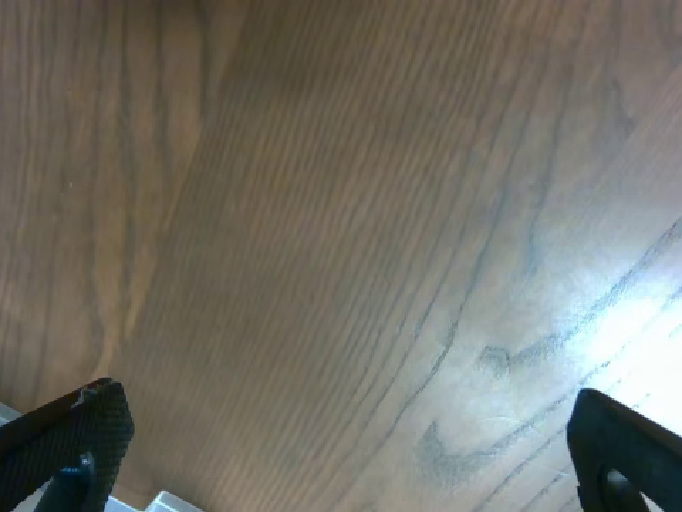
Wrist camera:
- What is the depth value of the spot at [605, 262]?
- Approximately 21.7 centimeters.
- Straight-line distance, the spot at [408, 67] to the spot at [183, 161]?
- Approximately 12.3 centimeters.
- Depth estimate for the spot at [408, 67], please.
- Approximately 20.9 centimeters.
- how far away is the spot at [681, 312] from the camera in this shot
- Approximately 21.7 centimeters.
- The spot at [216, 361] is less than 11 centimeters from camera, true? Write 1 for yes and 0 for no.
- 0
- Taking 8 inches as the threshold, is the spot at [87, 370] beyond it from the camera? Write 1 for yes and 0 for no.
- 1
